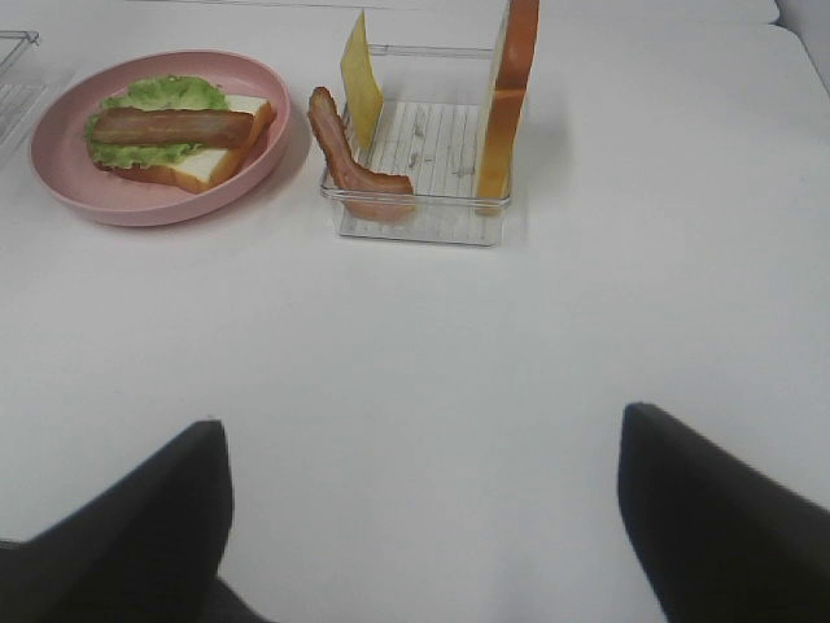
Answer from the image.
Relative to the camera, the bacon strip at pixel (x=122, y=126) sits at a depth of 51.8 cm.
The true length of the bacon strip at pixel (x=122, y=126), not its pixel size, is 12.4 cm.
